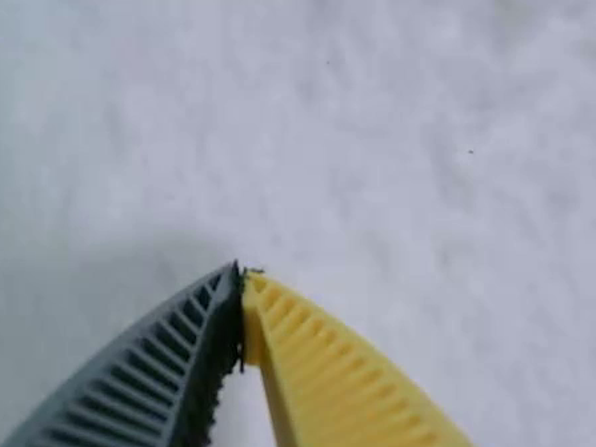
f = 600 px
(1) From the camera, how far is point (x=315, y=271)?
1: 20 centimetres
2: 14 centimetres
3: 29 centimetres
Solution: 2: 14 centimetres
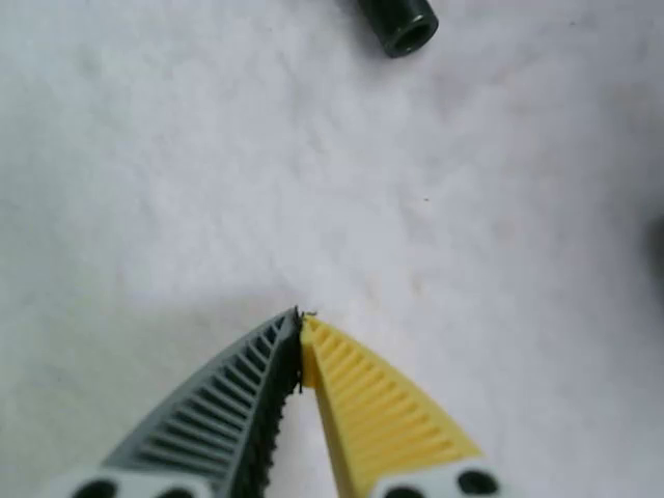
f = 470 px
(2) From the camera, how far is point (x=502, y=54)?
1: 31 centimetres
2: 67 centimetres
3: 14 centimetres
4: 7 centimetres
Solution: 3: 14 centimetres
